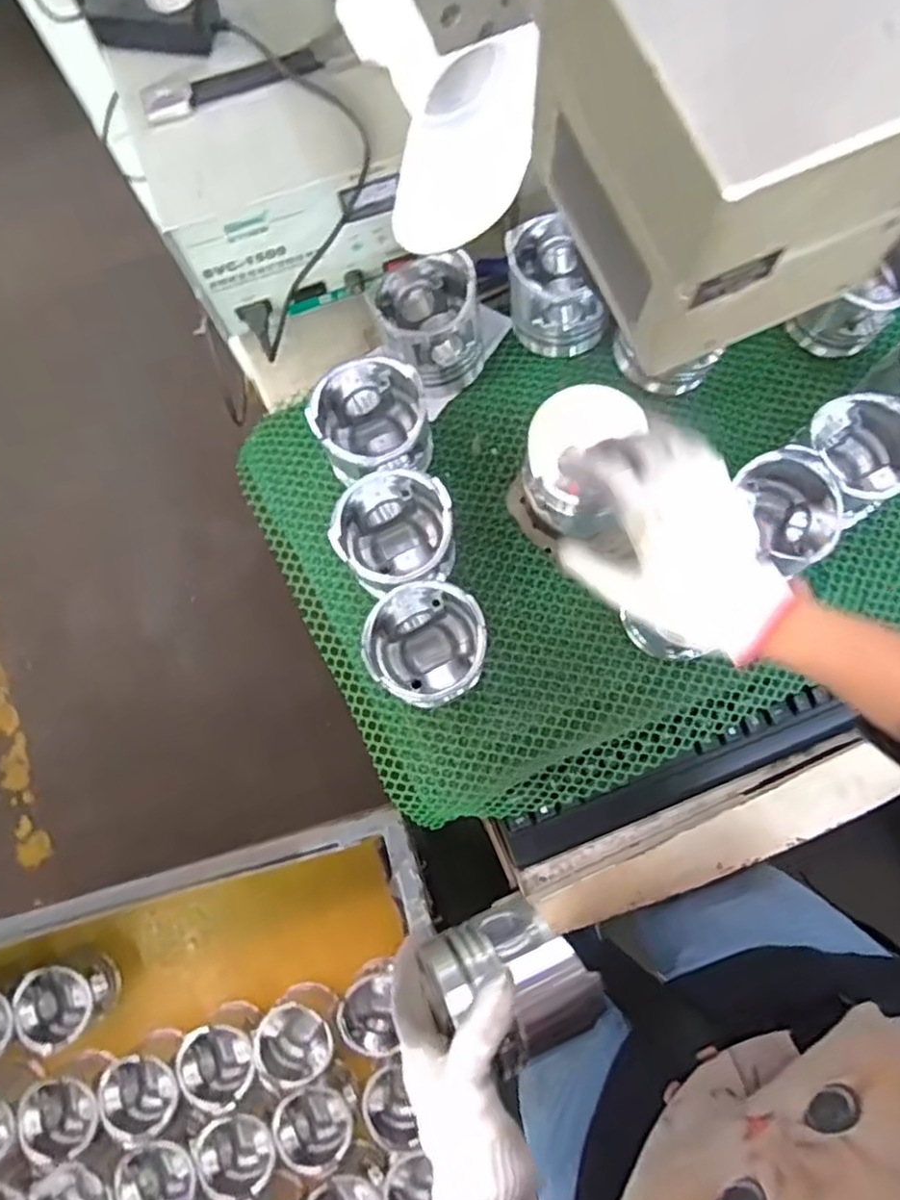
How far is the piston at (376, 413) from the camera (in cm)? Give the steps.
Edge pixels: (361, 357), (360, 478)
Actual size: about 10.0 cm
Apparent size = sqrt((361 - 360)^2 + (478 - 357)^2) = 121 px
Focal length: about 710 px
Depth = focal length * actual size / apparent size = 710 * 10.0 / 121 = 58.7 cm
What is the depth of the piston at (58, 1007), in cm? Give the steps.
Edge pixels: (19, 1041), (105, 957)
Actual size: about 14.6 cm
Apparent size = sqrt((105 - 19)^2 + (1041 - 957)^2) = 120 px
Depth = focal length * actual size / apparent size = 710 * 14.6 / 120 = 86.4 cm
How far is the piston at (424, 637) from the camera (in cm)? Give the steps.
Edge pixels: (424, 580), (424, 709)
Actual size: about 10.1 cm
Apparent size = 709 - 580 = 129 px
Depth = focal length * actual size / apparent size = 710 * 10.1 / 129 = 55.6 cm
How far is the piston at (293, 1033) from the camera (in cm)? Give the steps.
Edge pixels: (295, 988), (295, 1090)
Actual size: about 12.4 cm
Apparent size = 1090 - 988 = 102 px
Depth = focal length * actual size / apparent size = 710 * 12.4 / 102 = 86.3 cm
